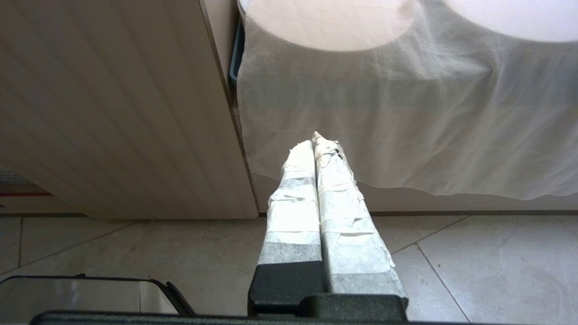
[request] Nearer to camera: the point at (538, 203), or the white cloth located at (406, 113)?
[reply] The white cloth located at (406, 113)
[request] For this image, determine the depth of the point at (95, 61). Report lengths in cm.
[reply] 30.4 cm
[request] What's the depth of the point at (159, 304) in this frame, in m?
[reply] 0.424 m
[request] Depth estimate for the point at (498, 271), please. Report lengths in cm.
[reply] 64.2 cm
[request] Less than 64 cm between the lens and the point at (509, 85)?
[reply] Yes
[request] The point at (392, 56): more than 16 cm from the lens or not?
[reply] Yes
